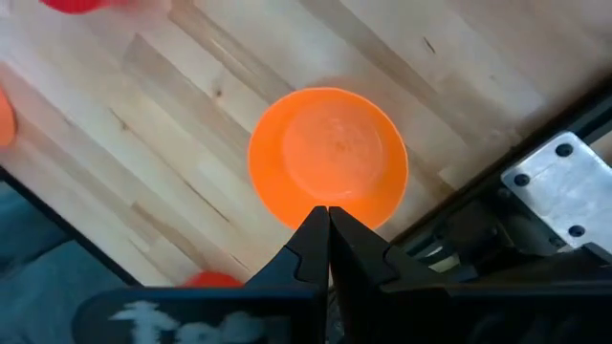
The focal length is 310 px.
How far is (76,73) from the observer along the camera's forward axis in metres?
0.307

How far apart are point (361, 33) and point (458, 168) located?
12.6 cm

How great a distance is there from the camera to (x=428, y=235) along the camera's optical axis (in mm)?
248

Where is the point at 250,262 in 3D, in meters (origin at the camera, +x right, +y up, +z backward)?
(-0.059, -0.098, -0.336)

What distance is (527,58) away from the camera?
203mm

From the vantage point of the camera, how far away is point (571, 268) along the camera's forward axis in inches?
4.83

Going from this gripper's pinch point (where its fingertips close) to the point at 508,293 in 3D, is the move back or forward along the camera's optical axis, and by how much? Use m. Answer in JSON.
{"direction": "back", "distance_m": 0.074}

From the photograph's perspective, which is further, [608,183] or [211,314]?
[608,183]

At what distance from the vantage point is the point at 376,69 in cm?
23.1

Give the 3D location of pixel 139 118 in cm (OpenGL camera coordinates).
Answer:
(-16.4, 5.2, -30.7)

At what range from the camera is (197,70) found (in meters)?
0.271

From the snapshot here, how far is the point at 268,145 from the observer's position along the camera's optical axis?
0.255 m

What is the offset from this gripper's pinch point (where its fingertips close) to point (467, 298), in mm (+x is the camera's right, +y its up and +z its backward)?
(8, 4, 74)

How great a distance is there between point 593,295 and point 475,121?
0.709ft

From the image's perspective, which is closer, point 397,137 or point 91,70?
point 397,137

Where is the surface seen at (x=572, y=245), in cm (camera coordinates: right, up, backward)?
(11.6, -3.2, -13.3)

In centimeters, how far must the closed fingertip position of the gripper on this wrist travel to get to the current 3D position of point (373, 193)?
15.7

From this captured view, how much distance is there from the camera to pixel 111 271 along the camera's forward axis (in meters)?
0.411

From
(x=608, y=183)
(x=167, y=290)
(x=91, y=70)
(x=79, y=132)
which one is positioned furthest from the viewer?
(x=79, y=132)

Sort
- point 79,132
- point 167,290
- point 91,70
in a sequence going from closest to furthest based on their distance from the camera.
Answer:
point 167,290
point 91,70
point 79,132

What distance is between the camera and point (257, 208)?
1.009 feet

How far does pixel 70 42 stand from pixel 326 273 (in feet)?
1.177

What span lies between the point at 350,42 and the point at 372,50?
0.057ft

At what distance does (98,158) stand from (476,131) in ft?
1.221

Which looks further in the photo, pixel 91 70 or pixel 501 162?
pixel 91 70

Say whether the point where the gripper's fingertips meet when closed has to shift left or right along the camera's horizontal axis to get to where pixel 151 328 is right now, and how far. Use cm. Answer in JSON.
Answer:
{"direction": "left", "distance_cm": 2.8}

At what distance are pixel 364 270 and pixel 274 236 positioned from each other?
25.7cm
